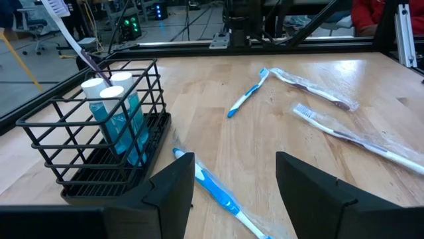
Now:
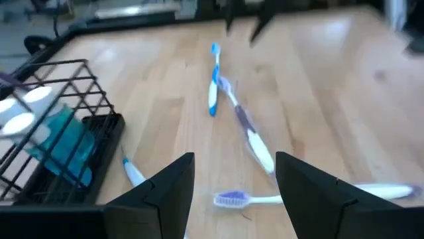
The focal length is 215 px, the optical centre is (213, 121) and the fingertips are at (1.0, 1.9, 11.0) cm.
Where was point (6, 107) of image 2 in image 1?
[96, 83]
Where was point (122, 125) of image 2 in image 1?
[170, 123]
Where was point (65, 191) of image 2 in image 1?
[128, 167]
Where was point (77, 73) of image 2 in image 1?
[149, 67]
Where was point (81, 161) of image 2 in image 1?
[142, 143]
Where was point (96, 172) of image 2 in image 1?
[151, 155]
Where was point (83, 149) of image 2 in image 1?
[143, 135]
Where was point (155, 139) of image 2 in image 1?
[200, 136]
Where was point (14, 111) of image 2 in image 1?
[101, 87]
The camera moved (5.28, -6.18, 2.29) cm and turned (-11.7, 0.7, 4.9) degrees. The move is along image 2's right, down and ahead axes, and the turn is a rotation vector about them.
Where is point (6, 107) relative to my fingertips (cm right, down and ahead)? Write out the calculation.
Same point in image 1: (96, 83)
Lens distortion: small
Corrected for the turn = (96, 83) rotated by (11.7, -0.7, -4.9) degrees = (81, 46)
Parallax in x = 81 − 6 = 75 px
Pixels from centre = 81 − 213 = -132 px
Depth = (focal length × move right − pixels from centre × move ahead) ÷ parallax = (215 × 5.28 − (-132) × 2.29) ÷ 75 = (1135.2 − (-302.28)) ÷ 75 = 1437.48 ÷ 75 = 19.2 cm
Right of the camera ≈ -18.7 cm
Down from the camera ≈ -1.2 cm
Offset = (right, down, depth) − fingertips = (-18.7, -1.2, 19.2) − (1.0, 1.9, 11.0) = (-19.7, -3.1, 8.2) cm
Between the fingers? no
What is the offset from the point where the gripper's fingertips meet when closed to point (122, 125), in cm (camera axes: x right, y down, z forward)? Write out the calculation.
Same point in image 1: (170, 123)
Lens distortion: small
Corrected for the turn = (170, 123) rotated by (11.7, -0.7, -4.9) degrees = (165, 82)
Parallax in x = 165 − 122 = 43 px
Pixels from centre = 165 − 213 = -48 px
Depth = (focal length × move right − pixels from centre × move ahead) ÷ parallax = (215 × 5.28 − (-48) × 2.29) ÷ 43 = (1135.2 − (-109.92)) ÷ 43 = 1245.12 ÷ 43 = 29.0 cm
Right of the camera ≈ -12.5 cm
Down from the camera ≈ 0.6 cm
Offset = (right, down, depth) − fingertips = (-12.5, 0.6, 29.0) − (1.0, 1.9, 11.0) = (-13.5, -1.3, 18.0) cm
Between the fingers? no
